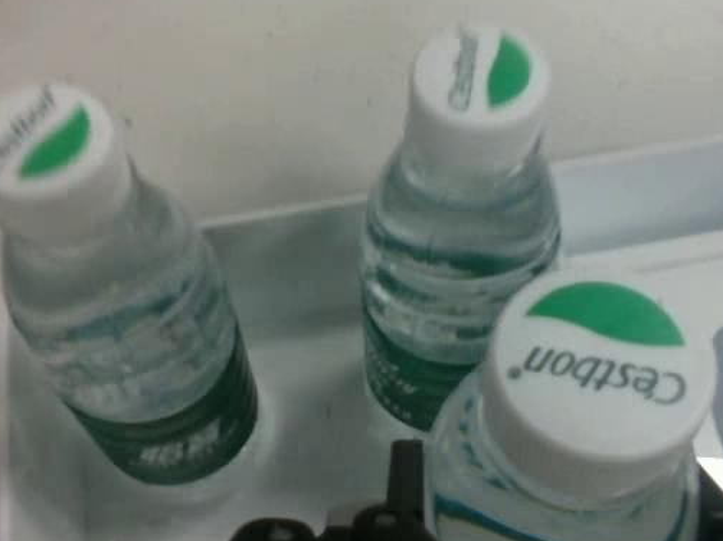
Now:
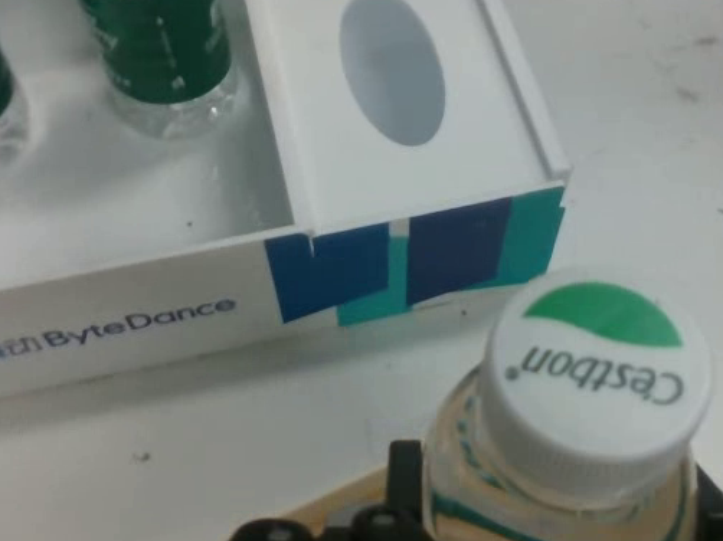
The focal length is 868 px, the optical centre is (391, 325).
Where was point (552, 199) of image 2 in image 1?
out of view
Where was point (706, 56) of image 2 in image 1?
out of view
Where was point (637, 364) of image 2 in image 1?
moved
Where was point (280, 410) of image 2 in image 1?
out of view
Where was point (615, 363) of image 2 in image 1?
moved
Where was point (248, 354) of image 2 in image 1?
out of view
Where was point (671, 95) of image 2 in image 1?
out of view
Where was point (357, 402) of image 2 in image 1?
out of view
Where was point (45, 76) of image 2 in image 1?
[269, 351]
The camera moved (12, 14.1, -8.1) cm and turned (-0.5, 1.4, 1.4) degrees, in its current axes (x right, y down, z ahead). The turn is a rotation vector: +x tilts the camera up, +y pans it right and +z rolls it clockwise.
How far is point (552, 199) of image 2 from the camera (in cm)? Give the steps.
Match in image 1: out of view, so can't triangulate
Depth by eye ≈ 34.6 cm
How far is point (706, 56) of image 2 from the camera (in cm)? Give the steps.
Match in image 1: out of view, so can't triangulate
Depth by eye ≈ 47.0 cm
